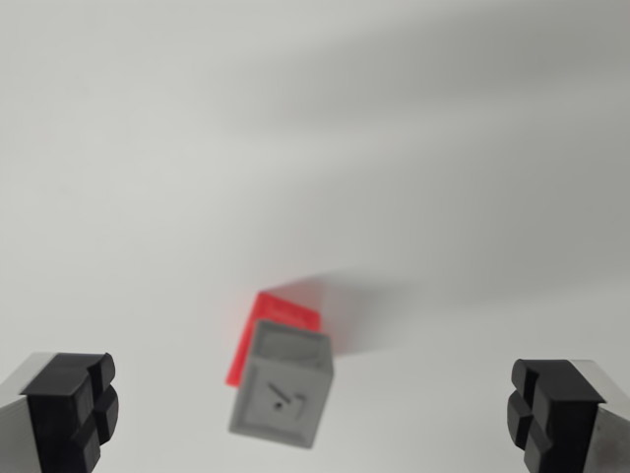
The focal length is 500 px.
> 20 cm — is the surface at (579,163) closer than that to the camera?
Nope
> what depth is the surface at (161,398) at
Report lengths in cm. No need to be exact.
Approx. 43 cm
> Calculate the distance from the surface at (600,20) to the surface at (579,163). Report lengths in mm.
Approx. 96 mm
